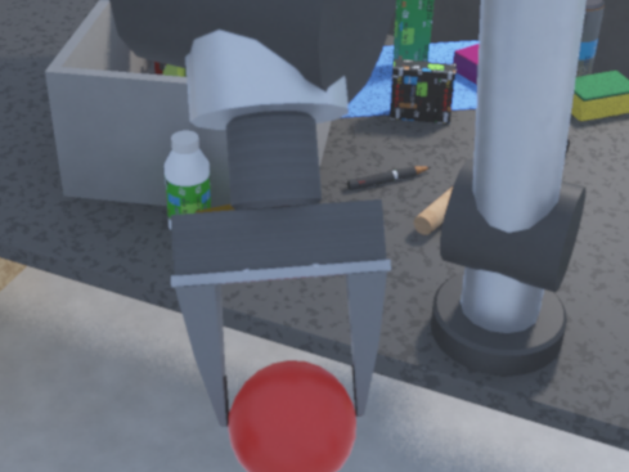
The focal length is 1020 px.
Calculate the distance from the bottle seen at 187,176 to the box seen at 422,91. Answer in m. The Euclidean distance from the bottle seen at 187,176 to the box seen at 422,91 measures 0.40 m.
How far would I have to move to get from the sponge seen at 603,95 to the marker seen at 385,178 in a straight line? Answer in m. Straight-line distance, the sponge seen at 603,95 to the marker seen at 385,178: 0.36 m.
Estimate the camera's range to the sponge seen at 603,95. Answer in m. Along the camera's viewing axis, the sponge seen at 603,95 is 1.40 m out.
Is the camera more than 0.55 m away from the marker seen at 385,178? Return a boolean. true
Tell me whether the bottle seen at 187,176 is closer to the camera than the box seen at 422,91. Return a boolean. true
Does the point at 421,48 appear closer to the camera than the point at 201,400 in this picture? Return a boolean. true
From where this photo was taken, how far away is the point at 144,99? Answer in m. The estimated depth of the point at 144,99 from the camera is 1.15 m.
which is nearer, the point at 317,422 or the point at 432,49 Between the point at 317,422 and the point at 432,49, the one closer to the camera is the point at 317,422.
